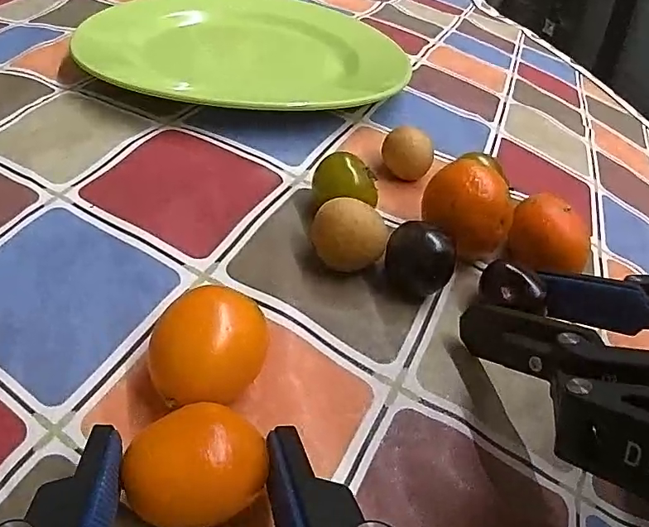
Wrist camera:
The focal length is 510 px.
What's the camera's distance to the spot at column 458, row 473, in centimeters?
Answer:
14.2
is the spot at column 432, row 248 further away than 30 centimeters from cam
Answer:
No
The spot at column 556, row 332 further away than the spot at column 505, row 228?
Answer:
No
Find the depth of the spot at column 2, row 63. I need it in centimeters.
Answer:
28.4
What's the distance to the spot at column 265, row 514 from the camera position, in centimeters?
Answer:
12.1
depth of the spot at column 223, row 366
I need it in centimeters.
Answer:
12.8
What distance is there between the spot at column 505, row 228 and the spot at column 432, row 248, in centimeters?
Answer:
3.9
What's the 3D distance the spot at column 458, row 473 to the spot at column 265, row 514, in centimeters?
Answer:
6.0
